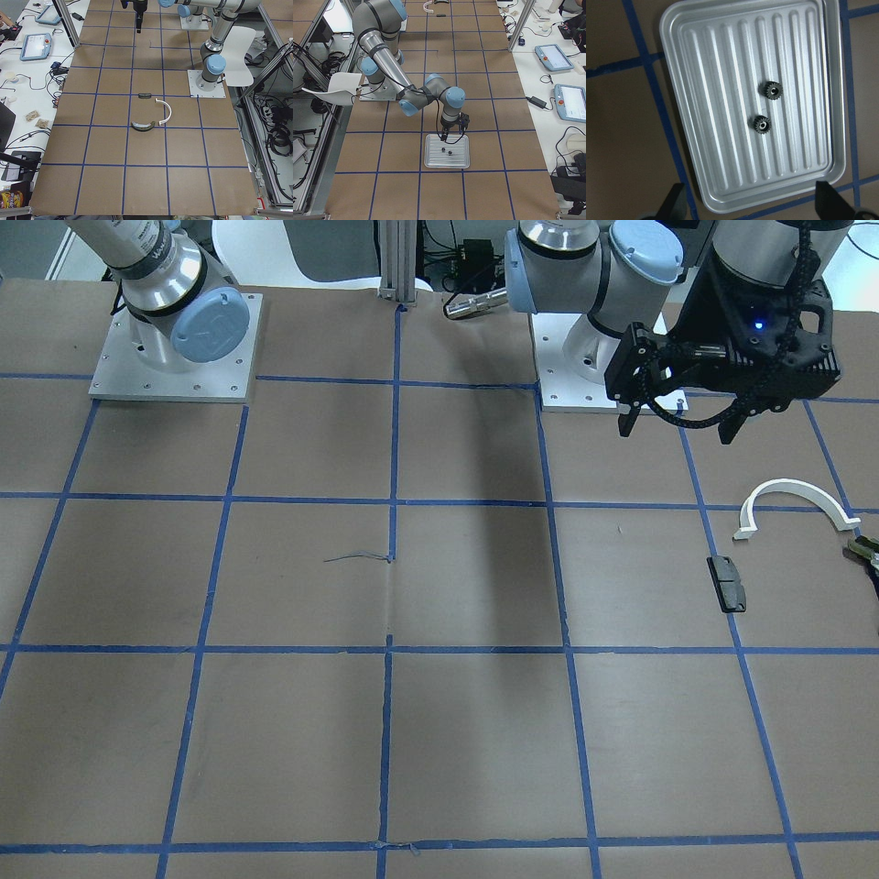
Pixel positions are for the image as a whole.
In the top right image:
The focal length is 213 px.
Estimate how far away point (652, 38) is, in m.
0.234
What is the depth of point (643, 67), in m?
0.240
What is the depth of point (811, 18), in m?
0.253
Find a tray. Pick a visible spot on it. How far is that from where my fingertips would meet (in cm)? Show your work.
Where the fingertips would meet: at (749, 186), depth ≈ 16.0 cm
Tray: at (705, 114), depth ≈ 26.2 cm
Ahead = object depth - fingertip depth = 26.2 - 16.0 = 10.2 cm
Right of the fingertips ≈ -4.6 cm
Down from the fingertips ≈ -5.2 cm
Distance = √(ahead² + right² + down²) = √(10.2² + (-4.6)² + (-5.2)²) = 12.3 cm
